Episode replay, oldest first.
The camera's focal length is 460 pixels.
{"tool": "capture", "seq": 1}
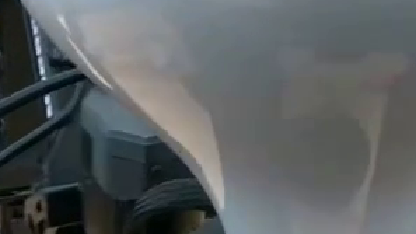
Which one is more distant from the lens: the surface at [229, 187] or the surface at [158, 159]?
surface at [158, 159]
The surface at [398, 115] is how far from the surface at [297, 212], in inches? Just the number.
1
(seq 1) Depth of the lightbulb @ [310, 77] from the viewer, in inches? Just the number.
2
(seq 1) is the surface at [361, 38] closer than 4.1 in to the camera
Yes
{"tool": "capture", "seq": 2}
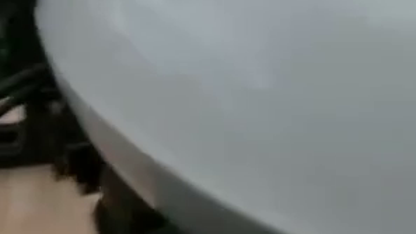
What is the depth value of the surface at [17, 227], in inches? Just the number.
18
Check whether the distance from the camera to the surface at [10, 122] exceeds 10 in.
Yes
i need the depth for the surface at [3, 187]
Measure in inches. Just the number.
21
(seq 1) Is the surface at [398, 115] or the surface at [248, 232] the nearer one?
surface at [398, 115]
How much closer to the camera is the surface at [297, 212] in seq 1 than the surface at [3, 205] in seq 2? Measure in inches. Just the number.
17
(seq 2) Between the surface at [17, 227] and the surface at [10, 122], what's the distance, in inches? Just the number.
6
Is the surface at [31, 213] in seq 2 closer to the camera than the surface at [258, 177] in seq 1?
No
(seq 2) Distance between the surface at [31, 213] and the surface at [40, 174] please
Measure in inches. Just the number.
3
